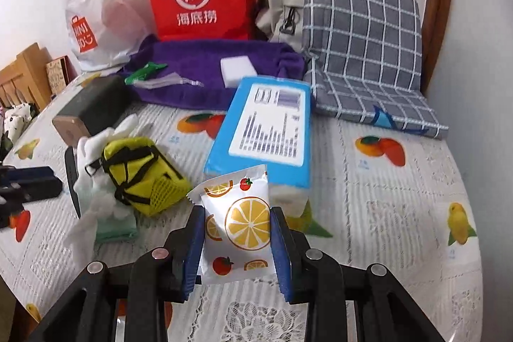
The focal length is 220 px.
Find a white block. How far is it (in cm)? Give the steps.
Pixel: (239, 67)
Edge pixels: (221, 73), (255, 70)
Size in pixels = sqrt((255 - 221)^2 + (73 - 70)^2) = 34 px
True size: about 5.3 cm
Distance from the camera = focal length * true size / size in pixels = 220 * 5.3 / 34 = 34.3 cm
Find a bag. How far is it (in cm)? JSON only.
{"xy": [281, 1], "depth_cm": 36.8}
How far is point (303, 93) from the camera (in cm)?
24.2
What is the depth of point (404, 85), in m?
0.335
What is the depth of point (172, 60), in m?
0.454
